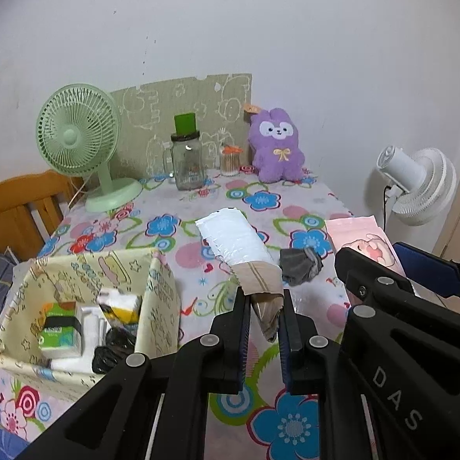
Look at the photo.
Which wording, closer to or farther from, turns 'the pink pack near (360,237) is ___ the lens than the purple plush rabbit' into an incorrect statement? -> Farther from
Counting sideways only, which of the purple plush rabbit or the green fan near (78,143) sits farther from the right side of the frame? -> The green fan
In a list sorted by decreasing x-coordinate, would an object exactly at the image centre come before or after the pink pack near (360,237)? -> After
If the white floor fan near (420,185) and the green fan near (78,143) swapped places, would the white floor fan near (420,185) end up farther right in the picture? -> No
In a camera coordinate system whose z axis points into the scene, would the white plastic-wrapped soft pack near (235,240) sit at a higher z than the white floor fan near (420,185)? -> No
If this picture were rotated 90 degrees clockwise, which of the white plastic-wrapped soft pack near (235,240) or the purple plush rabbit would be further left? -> The white plastic-wrapped soft pack
